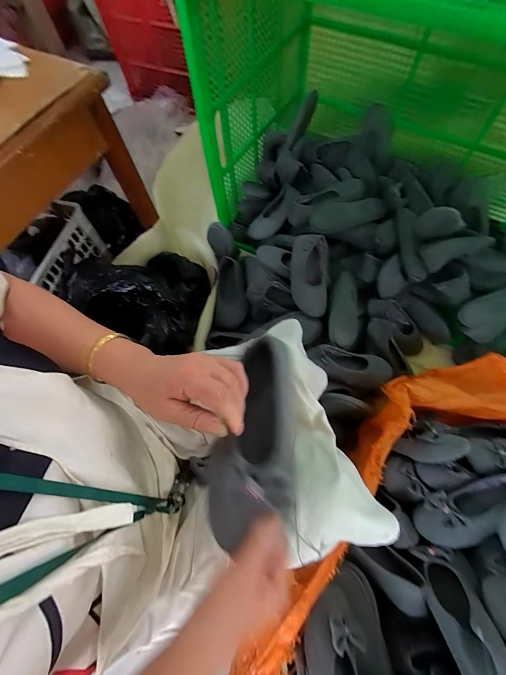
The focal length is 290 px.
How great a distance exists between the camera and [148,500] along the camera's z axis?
0.934 ft

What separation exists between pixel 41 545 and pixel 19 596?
0.089 feet

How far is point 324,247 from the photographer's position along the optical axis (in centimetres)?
81.6

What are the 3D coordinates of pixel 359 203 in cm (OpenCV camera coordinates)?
(32.3, -39.9, 89.6)

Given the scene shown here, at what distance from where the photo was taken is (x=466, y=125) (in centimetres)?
97.8

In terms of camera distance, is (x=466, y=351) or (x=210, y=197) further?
(x=210, y=197)

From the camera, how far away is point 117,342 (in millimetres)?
316

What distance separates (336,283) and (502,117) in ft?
2.586

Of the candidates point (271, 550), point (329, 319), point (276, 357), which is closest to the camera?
point (271, 550)

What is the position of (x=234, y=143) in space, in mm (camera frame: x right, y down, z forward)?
(-53, -575, 907)

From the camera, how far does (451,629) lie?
414 mm

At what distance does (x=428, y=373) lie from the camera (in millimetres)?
756

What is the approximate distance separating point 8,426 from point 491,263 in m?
1.105

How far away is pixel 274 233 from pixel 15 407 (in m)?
0.895

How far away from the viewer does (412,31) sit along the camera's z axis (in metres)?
0.816

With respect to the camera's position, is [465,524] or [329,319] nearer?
[465,524]

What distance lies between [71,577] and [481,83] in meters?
1.395

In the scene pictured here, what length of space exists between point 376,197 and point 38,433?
3.315 feet

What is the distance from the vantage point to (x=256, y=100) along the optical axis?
3.132 feet

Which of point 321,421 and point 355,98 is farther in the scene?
point 355,98

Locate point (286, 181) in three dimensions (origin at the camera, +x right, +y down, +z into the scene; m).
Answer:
(0.114, -0.522, 1.011)

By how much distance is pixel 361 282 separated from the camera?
0.893 m

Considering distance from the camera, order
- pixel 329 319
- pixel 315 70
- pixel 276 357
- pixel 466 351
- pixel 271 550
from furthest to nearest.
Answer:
pixel 315 70 > pixel 466 351 > pixel 329 319 > pixel 276 357 > pixel 271 550
